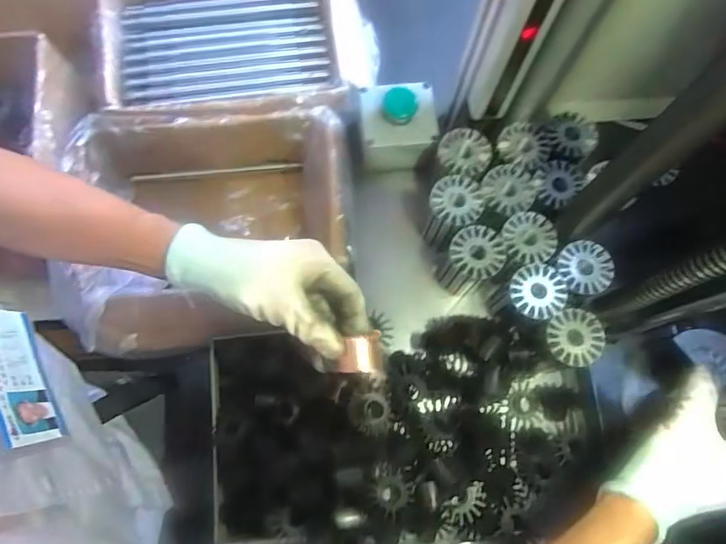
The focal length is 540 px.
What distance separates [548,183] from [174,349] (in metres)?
0.455

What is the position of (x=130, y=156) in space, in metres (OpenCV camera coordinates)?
(-0.289, -0.145, 0.668)

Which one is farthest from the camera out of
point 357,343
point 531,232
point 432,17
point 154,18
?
point 432,17

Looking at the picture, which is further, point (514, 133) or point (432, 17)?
point (432, 17)

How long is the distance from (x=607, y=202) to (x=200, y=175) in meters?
0.504

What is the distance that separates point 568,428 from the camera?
1.725 feet

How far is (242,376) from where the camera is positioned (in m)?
0.571

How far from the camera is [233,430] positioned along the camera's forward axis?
557 millimetres

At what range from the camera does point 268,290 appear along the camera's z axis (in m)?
0.398

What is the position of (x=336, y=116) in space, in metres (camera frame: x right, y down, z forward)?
(-0.031, -0.183, 0.633)

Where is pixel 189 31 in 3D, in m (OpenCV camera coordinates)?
(-0.219, -0.303, 0.677)

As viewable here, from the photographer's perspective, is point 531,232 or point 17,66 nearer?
point 531,232

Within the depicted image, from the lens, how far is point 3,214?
39.6 centimetres

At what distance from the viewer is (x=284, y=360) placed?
1.849 ft

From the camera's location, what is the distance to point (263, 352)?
573 millimetres

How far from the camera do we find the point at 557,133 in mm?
555

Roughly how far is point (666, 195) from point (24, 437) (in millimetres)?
640

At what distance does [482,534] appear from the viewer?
507mm

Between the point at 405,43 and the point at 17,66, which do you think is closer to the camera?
the point at 17,66

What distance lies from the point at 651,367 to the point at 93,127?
64.9 centimetres

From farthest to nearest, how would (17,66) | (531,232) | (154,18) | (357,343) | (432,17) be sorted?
(432,17) > (154,18) > (17,66) > (531,232) > (357,343)

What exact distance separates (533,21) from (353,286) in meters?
0.256

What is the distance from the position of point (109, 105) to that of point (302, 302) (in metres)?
0.389
